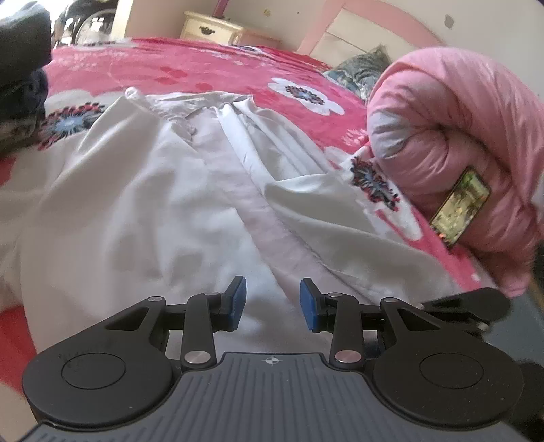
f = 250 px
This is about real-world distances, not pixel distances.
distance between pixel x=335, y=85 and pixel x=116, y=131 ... 0.942 m
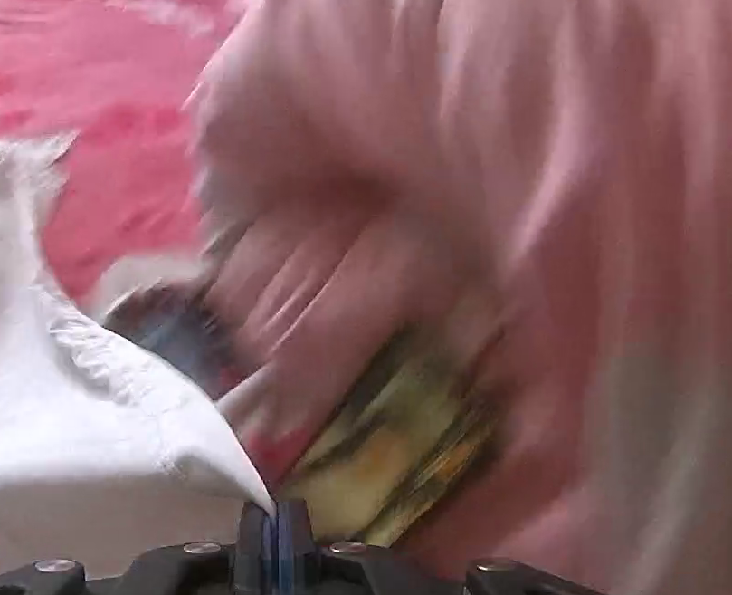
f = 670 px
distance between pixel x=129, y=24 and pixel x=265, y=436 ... 0.733 m
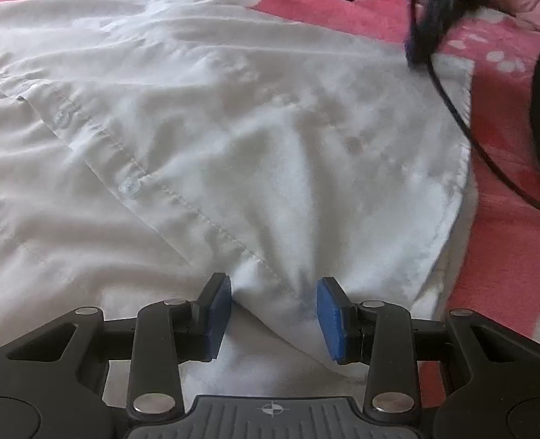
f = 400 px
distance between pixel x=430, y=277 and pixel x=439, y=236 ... 0.022 m
